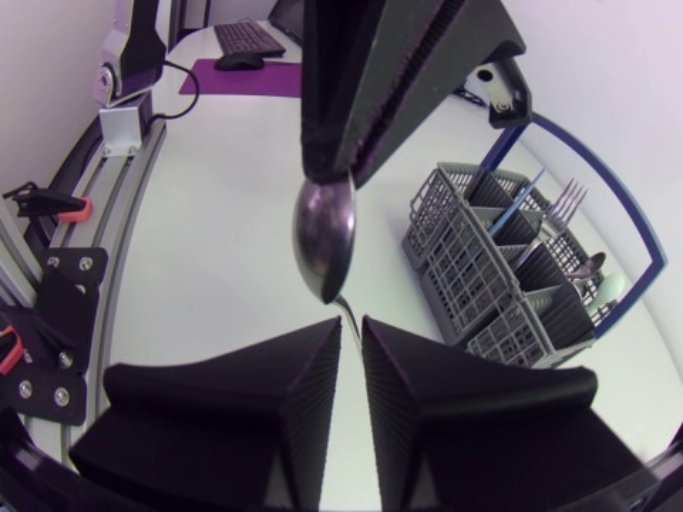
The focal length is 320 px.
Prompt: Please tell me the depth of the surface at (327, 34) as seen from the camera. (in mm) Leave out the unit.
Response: 63

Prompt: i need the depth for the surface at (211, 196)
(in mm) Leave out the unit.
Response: 371

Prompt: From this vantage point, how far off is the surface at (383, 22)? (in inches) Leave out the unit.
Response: 2.0

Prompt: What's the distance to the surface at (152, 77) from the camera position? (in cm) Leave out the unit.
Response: 30.6

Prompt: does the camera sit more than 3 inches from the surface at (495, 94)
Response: Yes

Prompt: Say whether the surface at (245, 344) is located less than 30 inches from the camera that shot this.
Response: Yes

